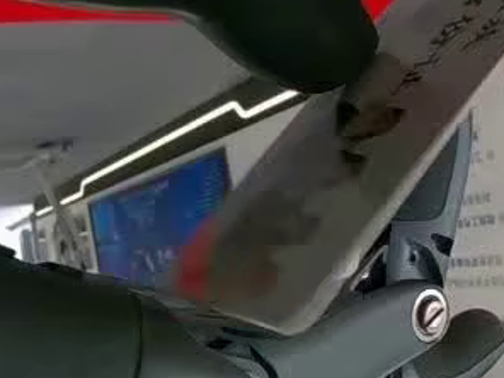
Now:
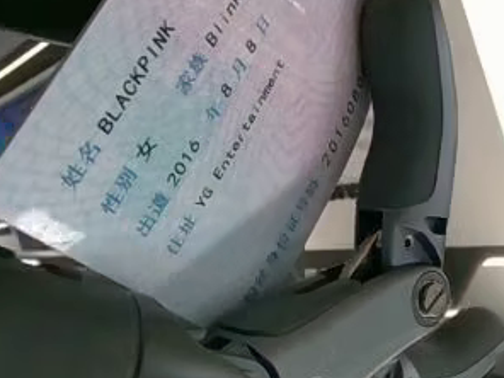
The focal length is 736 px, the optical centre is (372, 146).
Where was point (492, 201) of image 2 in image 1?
out of view
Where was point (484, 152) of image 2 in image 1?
out of view
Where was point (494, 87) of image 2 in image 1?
out of view
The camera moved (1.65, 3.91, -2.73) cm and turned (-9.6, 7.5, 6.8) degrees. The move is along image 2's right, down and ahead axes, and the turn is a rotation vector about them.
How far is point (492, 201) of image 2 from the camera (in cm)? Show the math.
Same point in image 1: out of view, so can't triangulate
Estimated depth ~ 349.1 cm
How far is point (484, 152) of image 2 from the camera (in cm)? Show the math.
Same point in image 1: out of view, so can't triangulate
Estimated depth ~ 345.2 cm
